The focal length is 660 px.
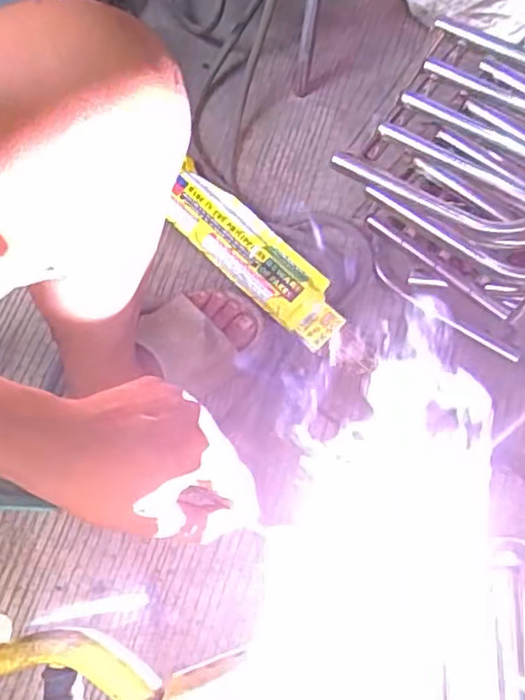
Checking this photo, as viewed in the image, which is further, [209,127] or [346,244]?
[209,127]

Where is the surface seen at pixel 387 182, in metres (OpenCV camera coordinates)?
(0.141, -0.189, 0.757)

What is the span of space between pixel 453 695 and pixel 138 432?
1.851ft

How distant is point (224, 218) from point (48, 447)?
564 millimetres

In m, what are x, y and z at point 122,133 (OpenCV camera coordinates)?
(-0.081, -0.125, 0.382)

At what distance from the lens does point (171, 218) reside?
0.88 metres

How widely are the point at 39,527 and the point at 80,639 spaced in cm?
52.4

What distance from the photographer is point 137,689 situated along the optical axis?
0.30 m

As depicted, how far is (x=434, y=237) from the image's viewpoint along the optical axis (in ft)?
2.58

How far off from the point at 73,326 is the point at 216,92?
41.7 centimetres

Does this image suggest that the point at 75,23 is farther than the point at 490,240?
No

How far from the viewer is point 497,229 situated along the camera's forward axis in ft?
2.37

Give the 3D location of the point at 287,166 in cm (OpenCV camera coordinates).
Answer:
(3.6, -26.3, 95.8)

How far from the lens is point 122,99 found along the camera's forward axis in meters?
0.36

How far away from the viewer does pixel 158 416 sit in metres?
0.36

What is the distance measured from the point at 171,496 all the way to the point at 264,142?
0.72m

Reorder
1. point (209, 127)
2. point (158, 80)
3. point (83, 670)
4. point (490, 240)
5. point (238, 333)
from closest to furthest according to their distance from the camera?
point (83, 670) < point (158, 80) < point (490, 240) < point (238, 333) < point (209, 127)

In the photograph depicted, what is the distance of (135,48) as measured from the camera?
37.6 centimetres

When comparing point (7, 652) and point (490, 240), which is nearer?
point (7, 652)

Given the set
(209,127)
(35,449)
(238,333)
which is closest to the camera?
(35,449)

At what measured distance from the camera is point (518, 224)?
718 millimetres

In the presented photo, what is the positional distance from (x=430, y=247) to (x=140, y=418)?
1.770 feet

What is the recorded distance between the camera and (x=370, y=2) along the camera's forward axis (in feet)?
3.42
